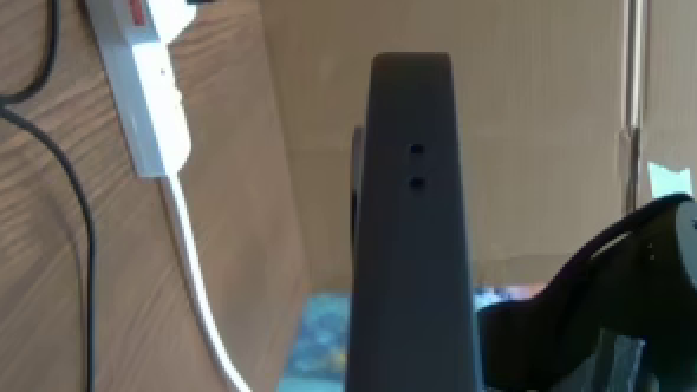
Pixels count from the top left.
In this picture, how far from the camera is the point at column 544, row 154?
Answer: 95.7 centimetres from the camera.
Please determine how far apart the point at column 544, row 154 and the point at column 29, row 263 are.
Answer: Approximately 67.1 centimetres.
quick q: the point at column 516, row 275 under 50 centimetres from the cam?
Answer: Nope
